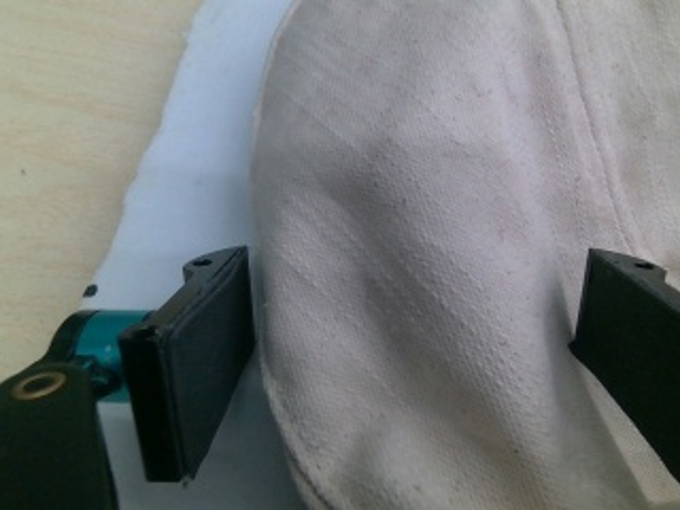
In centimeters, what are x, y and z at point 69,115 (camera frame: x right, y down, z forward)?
(-8.7, -4.5, 15.3)

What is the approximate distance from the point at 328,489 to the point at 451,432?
0.022 metres

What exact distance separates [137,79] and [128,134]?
2.4 centimetres

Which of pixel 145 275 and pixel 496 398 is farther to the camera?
pixel 145 275

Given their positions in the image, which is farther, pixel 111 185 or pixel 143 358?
pixel 111 185

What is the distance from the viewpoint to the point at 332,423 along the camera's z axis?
0.076 m

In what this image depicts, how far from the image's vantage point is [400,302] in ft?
0.258

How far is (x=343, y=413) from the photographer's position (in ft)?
0.253

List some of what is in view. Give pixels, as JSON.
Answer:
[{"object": "cap", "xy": [430, 213]}]

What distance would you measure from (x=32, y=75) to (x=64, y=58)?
1.2 cm

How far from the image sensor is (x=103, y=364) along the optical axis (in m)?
0.073

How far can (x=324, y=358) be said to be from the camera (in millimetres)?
79

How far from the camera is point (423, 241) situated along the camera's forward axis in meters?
0.078

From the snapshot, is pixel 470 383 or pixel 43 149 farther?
pixel 43 149

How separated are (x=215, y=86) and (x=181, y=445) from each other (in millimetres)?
105

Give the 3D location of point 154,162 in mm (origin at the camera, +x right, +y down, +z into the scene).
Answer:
(-50, -25, 127)

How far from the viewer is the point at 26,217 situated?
13.7 cm

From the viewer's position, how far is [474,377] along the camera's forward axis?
0.076 meters
